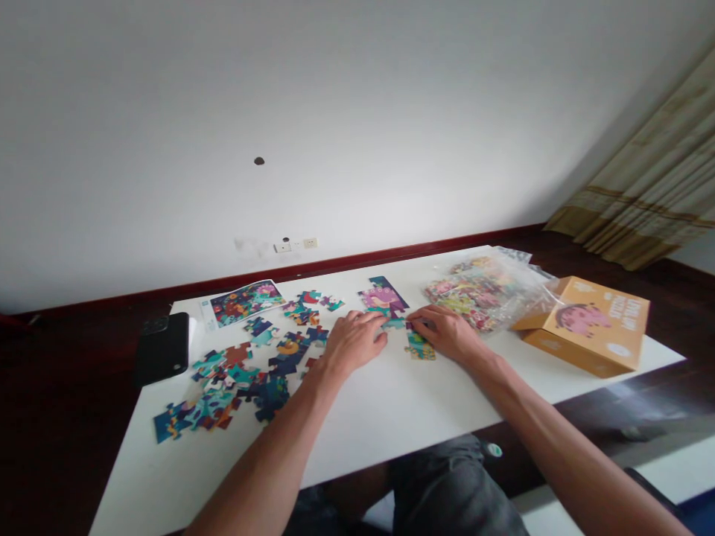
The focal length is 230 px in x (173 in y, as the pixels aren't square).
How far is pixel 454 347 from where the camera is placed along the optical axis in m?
0.40

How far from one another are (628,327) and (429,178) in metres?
1.26

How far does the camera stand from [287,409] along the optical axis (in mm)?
304

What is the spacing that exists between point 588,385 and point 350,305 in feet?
1.38

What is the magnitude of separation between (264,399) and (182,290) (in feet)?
4.91

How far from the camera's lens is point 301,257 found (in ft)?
5.01

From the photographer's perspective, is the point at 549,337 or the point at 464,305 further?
the point at 464,305

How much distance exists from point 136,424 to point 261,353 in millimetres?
212

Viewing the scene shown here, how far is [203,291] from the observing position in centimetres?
149.1

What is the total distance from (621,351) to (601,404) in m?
0.90

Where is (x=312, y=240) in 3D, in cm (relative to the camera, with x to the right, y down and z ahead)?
(-28.9, -22.5, 142.5)

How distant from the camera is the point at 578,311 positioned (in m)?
0.45

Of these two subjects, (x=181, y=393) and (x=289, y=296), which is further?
(x=289, y=296)

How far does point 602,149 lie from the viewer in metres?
1.48

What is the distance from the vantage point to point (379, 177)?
1248mm

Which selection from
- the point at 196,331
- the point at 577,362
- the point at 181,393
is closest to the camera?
the point at 181,393

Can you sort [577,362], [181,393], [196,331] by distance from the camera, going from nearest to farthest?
[181,393], [577,362], [196,331]

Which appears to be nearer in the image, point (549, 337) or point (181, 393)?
point (181, 393)

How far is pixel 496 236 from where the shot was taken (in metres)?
2.23

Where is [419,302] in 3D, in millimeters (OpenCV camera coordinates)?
(138, 103, 535)

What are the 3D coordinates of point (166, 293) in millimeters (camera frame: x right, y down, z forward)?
(-1263, 221, 1410)

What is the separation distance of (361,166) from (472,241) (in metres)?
1.44

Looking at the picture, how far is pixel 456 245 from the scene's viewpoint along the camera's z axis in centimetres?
207.6
